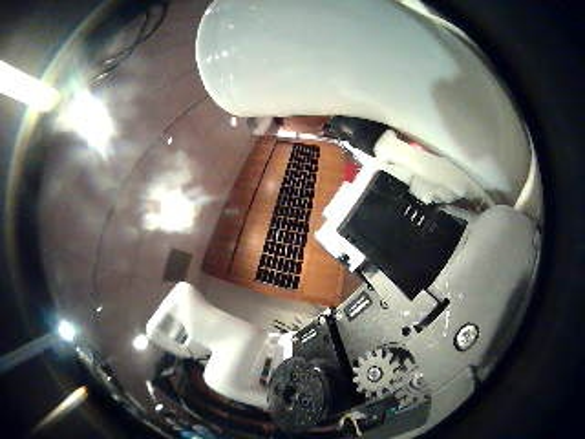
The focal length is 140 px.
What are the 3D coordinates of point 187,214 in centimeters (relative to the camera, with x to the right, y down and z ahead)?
(-187.6, -2.0, 214.7)

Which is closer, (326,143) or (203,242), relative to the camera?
(203,242)

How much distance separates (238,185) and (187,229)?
163.5 cm

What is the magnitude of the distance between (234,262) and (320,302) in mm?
1934

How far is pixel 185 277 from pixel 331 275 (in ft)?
9.752

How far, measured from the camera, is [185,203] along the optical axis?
2067mm

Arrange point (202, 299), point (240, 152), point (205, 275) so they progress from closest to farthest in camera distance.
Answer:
point (202, 299) < point (205, 275) < point (240, 152)

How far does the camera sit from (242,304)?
2.462m

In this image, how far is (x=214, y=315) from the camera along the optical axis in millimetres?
203

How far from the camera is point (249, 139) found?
11.311 feet

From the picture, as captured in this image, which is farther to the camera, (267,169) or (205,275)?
(267,169)

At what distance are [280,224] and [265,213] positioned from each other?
412 millimetres

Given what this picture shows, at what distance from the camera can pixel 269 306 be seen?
8.073 ft

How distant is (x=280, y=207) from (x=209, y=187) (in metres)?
1.594

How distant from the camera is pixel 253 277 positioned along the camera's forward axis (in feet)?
8.664

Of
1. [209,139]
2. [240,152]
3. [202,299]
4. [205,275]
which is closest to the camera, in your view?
[202,299]

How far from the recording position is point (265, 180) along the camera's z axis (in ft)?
11.137

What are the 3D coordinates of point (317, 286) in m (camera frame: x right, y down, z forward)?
(0.499, 1.403, 2.602)

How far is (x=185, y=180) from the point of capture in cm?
195.0

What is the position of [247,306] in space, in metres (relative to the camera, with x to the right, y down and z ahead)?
(-0.896, 1.824, 2.451)

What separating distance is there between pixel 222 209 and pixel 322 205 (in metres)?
2.359

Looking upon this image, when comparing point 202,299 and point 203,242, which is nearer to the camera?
point 202,299

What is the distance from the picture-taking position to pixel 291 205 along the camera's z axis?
3188 mm
